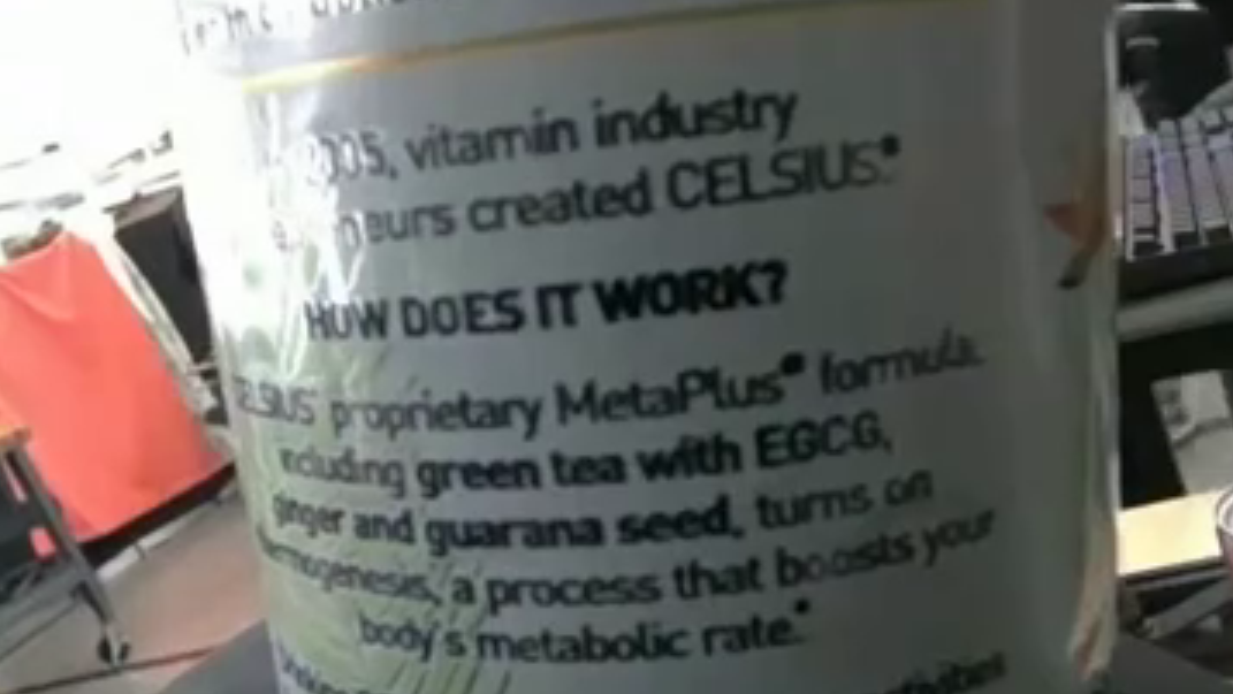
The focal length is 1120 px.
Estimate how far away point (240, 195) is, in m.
0.062
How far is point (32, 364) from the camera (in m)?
5.050
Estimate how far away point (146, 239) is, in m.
5.017
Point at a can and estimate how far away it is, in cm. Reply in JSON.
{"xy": [661, 412], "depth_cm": 5.6}
